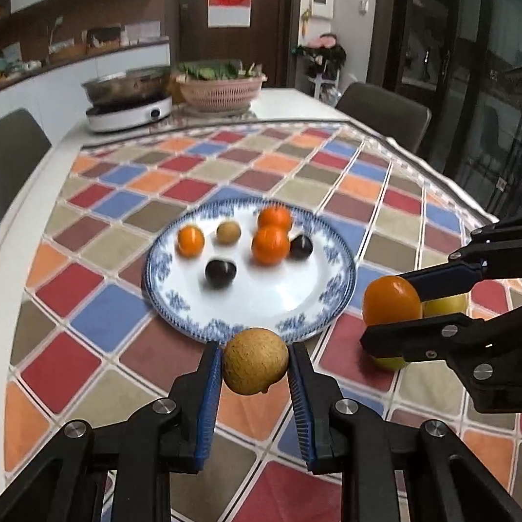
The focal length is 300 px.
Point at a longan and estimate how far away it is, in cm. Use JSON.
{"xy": [256, 361], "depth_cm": 10.6}
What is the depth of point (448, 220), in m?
0.411
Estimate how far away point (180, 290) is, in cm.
28.2
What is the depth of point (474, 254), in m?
0.129
